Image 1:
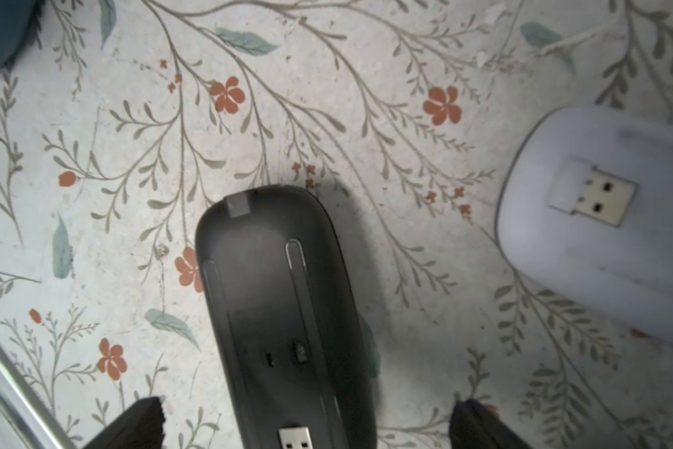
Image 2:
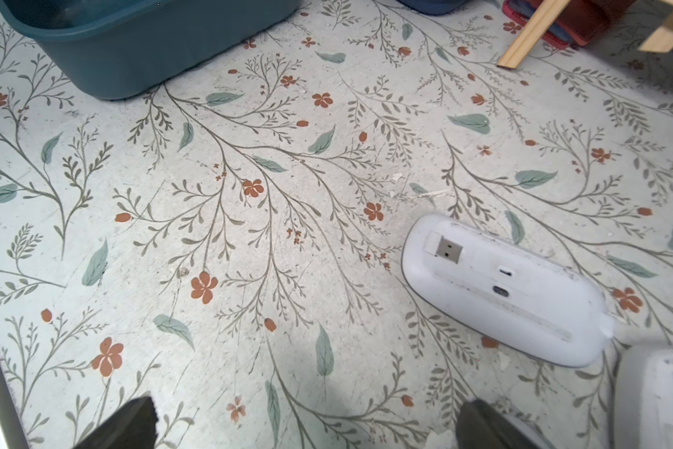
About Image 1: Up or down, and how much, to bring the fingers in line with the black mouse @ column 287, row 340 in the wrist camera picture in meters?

0.010 metres up

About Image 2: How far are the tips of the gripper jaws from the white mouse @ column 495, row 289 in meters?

0.132 metres

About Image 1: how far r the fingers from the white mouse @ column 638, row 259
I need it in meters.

0.101 metres

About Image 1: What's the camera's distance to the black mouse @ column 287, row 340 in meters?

0.107 metres

